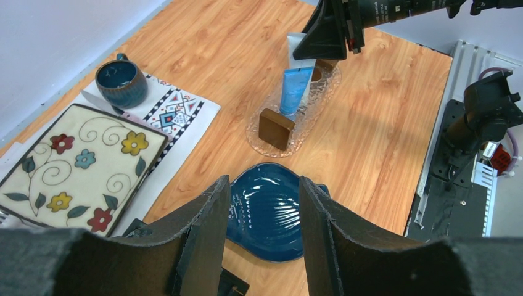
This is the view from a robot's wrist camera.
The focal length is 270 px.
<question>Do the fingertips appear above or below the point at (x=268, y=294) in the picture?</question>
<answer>above</answer>
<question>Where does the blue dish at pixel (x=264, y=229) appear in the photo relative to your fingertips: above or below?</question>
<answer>below</answer>
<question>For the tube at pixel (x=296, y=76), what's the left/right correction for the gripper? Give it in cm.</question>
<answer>4.5 right</answer>
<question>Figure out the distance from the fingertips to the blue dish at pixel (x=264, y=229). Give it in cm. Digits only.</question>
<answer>29.2</answer>
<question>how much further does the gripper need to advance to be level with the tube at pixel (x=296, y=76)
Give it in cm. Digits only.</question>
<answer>25.0</answer>
